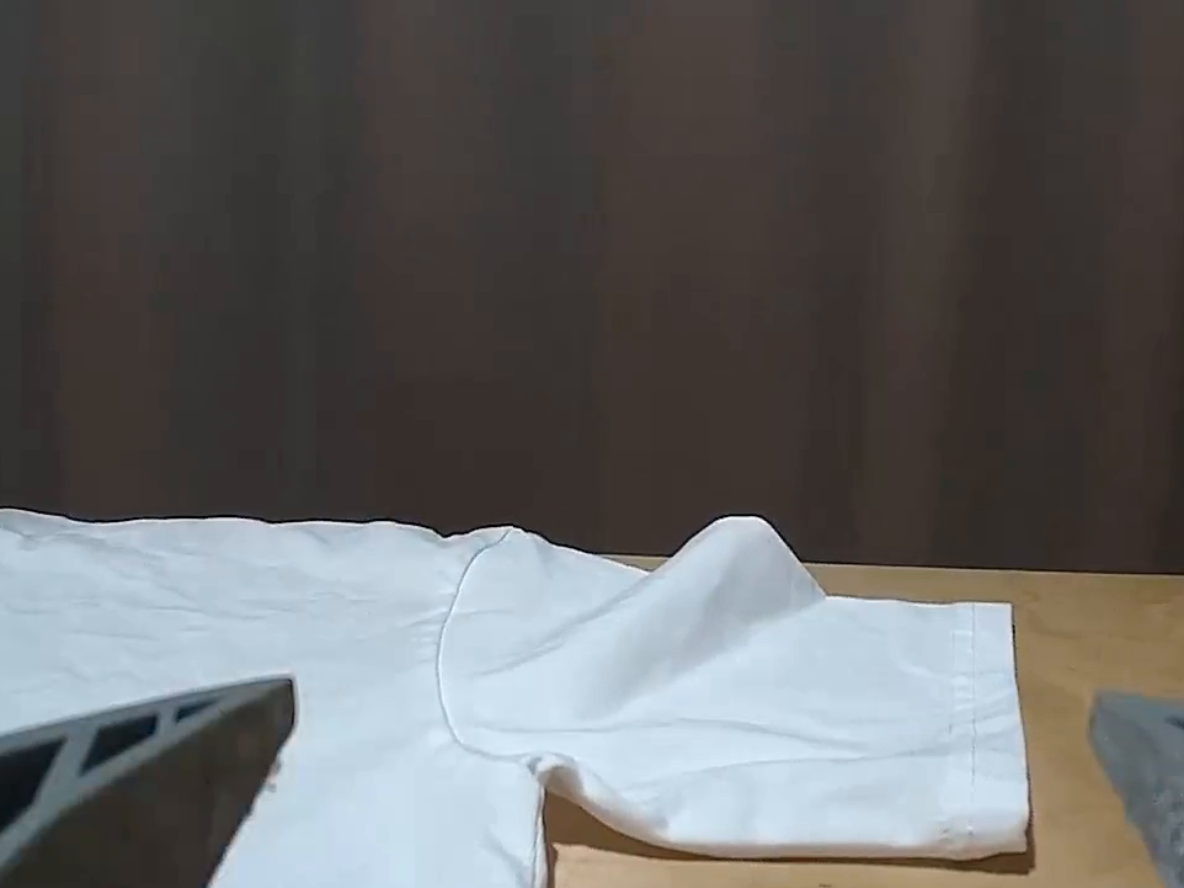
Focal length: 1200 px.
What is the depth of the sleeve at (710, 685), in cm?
36.3
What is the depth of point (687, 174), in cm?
103.2
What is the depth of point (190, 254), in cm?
101.1
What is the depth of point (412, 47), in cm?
100.1
